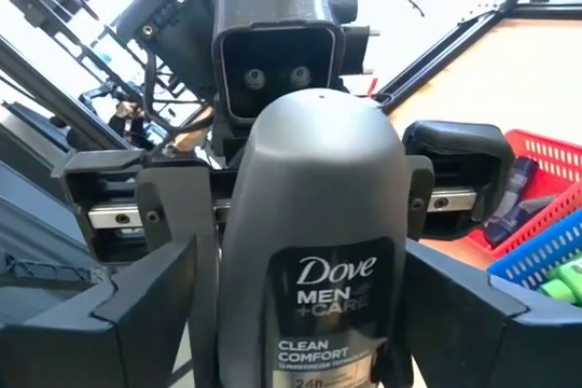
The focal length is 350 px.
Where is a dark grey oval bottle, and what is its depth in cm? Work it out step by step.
Location: (312, 265)
Edge pixels: (225, 234), (403, 249)
Size in pixels = √((403 − 225)² + (249 − 234)²) = 179 px
Real size ≈ 4.1 cm
Distance from the camera = focal length × real size ÷ size in pixels = 350 × 4.1 ÷ 179 = 8.0 cm
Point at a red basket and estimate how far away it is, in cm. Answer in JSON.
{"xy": [563, 165], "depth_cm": 39.4}
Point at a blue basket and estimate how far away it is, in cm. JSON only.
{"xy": [525, 267], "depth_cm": 34.3}
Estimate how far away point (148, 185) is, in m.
0.13
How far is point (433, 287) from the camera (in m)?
0.08
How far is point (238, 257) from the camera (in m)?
0.08
